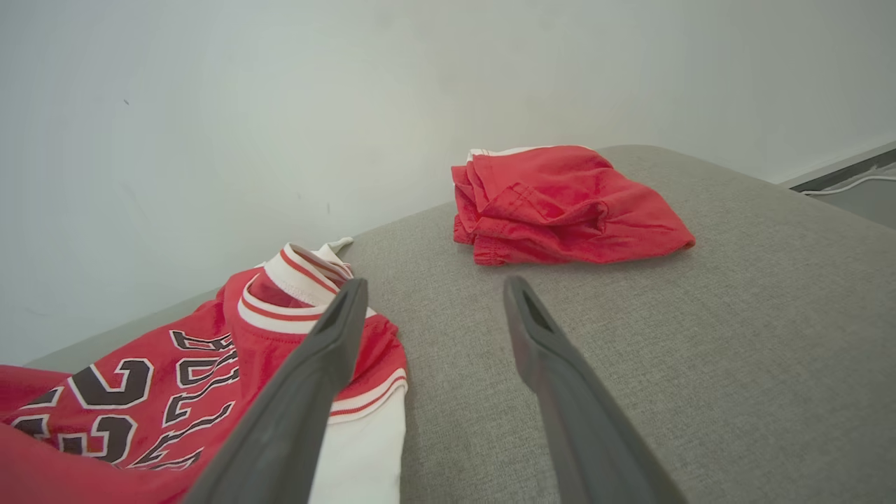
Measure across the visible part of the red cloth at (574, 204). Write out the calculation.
Physical size ≈ 15.1 cm
Endpoints: (457, 206), (667, 203)
Size in the image = √((667 − 457)² + (206 − 203)²) = 210 px
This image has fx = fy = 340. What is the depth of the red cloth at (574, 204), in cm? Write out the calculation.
Depth = focal length × physical size ÷ size in the image = 340 × 15.1 ÷ 210 = 24.4 cm
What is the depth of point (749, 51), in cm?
51.8
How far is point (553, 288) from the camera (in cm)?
22.9
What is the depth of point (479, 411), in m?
0.176
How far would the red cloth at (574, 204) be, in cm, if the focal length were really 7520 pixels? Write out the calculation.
Depth = focal length × physical size ÷ size in the image = 7520 × 15.1 ÷ 210 = 540.7 cm
